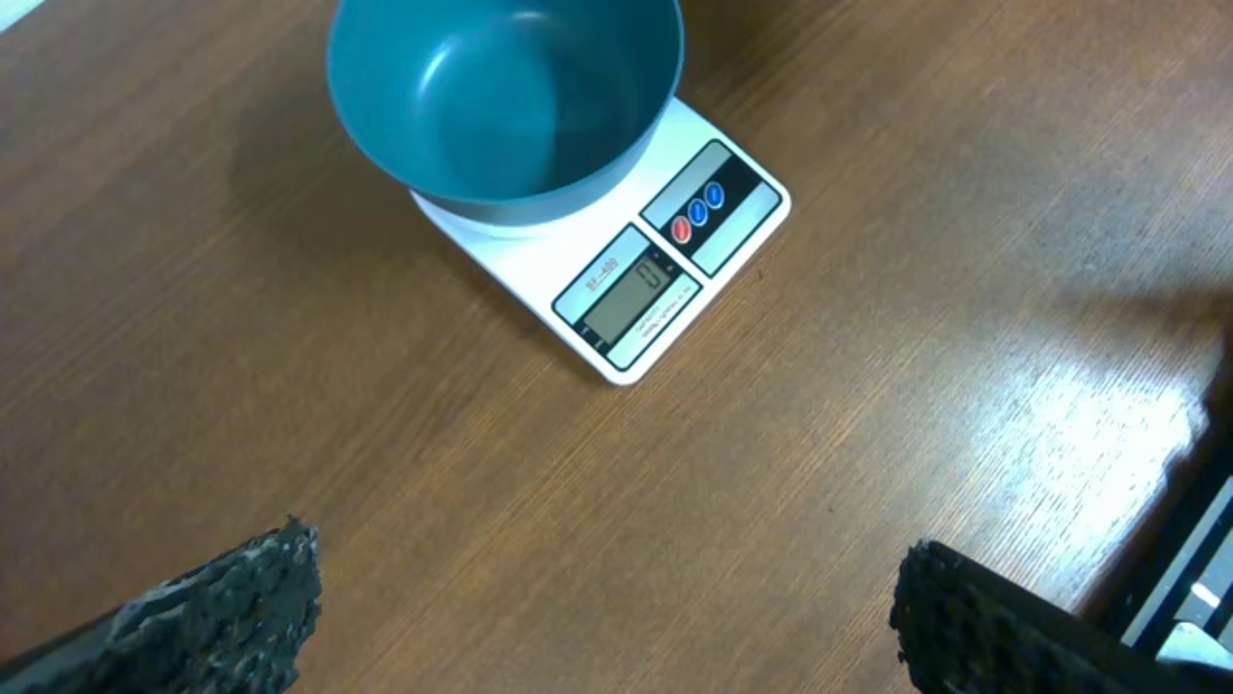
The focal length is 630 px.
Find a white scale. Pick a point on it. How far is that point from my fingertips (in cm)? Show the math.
Where the fingertips would meet: pixel (611, 569), depth ≈ 9.5 cm
White scale: pixel (619, 268), depth ≈ 35.0 cm
Ahead = object depth - fingertip depth = 35.0 - 9.5 = 25.5 cm
Right of the fingertips ≈ 0.2 cm
Down from the fingertips ≈ -7.8 cm
Total distance = √(ahead² + right² + down²) = √(25.5² + 0.2² + (-7.8)²) = 26.7 cm
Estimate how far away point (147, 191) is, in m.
0.392
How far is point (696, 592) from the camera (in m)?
0.326
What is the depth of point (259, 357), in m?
0.363
